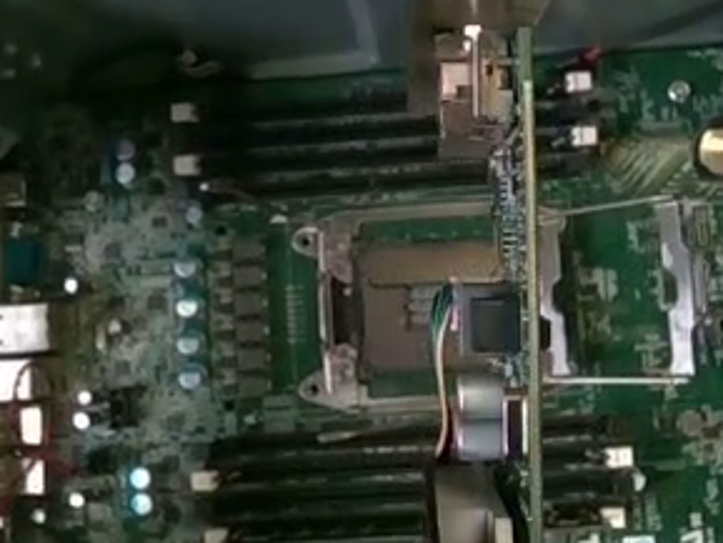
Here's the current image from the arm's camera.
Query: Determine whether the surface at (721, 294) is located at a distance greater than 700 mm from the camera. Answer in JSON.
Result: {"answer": false}
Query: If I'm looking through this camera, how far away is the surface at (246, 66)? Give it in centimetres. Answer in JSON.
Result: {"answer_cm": 37.0}
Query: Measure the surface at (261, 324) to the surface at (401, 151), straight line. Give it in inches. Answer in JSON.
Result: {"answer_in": 3.3}
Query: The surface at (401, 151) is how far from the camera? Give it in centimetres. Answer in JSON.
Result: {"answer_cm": 37.3}
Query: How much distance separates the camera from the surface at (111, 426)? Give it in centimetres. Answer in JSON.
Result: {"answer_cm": 37.4}
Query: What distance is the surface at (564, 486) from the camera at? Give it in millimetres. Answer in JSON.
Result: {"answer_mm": 357}
